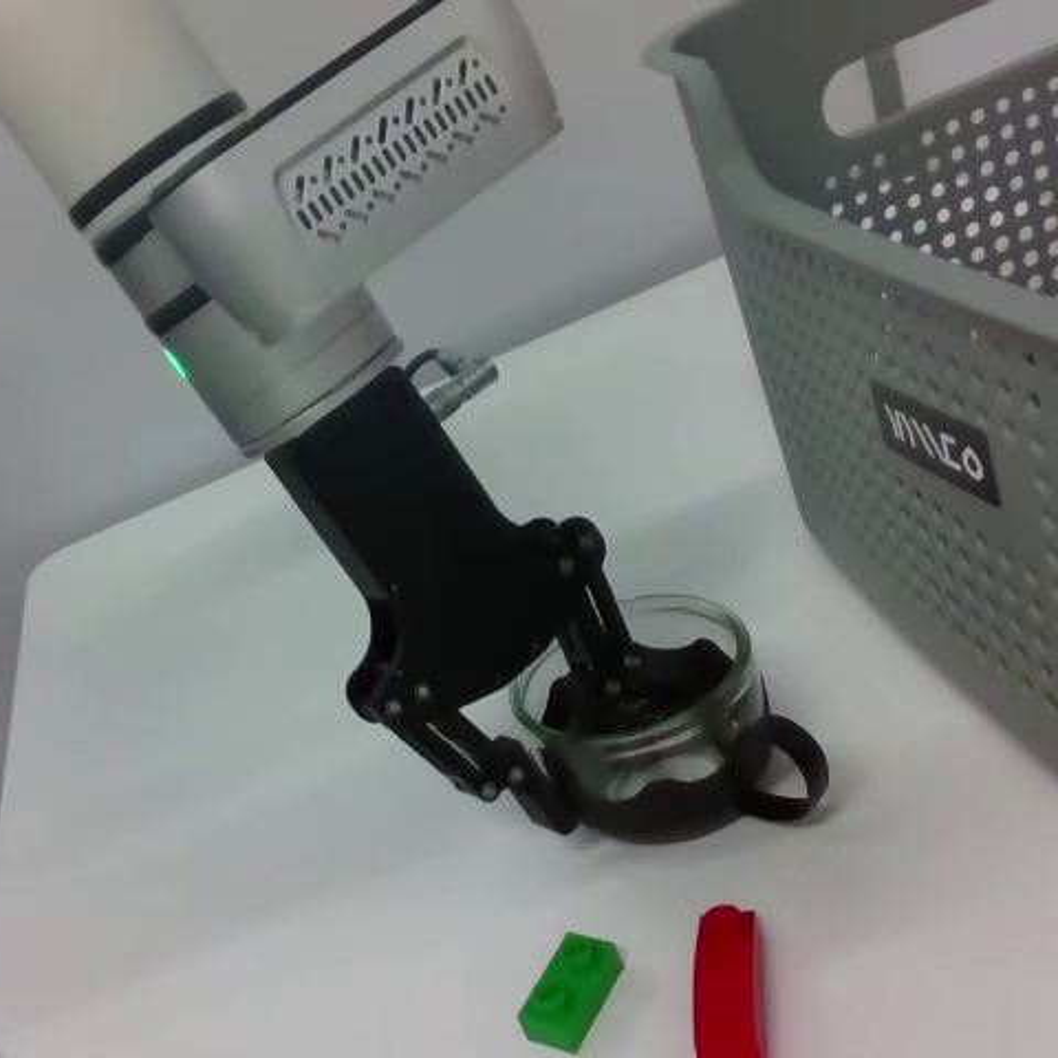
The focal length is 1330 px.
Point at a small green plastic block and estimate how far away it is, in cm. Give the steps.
Position in the image: (569, 992)
Opposite edges: (542, 976), (600, 1009)
Apparent span = sqrt((600 - 542)**2 + (1009 - 976)**2) = 67 px
Physical span ~ 1.7 cm
Depth = focal length * physical span / apparent span = 1330 * 1.7 / 67 = 33.7 cm
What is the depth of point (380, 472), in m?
0.37
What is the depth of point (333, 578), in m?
0.64
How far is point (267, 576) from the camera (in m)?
0.67
